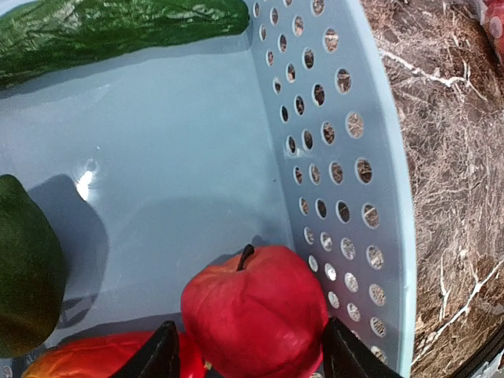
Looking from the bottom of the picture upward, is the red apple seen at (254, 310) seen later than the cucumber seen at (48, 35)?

no

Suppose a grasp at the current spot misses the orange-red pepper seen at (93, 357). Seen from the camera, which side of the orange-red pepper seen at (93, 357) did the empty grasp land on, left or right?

right

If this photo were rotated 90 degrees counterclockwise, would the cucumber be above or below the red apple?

below

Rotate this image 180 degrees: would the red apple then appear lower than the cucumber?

no

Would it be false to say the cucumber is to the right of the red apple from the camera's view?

yes

